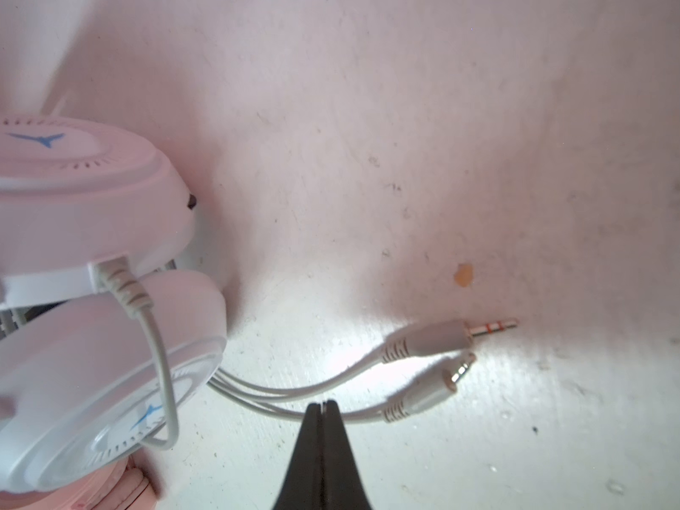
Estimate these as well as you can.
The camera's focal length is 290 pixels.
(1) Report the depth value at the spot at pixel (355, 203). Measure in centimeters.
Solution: About 10.7 centimetres.
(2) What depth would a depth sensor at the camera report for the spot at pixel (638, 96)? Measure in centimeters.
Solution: About 7.1 centimetres.
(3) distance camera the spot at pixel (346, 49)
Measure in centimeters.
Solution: About 9.4 centimetres.
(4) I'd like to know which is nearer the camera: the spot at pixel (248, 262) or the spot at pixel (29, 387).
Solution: The spot at pixel (29, 387).
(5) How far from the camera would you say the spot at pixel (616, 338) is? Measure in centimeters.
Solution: About 8.5 centimetres.
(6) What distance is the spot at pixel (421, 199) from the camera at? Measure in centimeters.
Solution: About 9.7 centimetres.
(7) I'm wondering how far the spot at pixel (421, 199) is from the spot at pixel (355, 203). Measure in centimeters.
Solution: About 2.4 centimetres.
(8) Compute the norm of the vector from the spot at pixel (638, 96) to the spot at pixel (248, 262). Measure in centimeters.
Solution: About 14.0 centimetres.
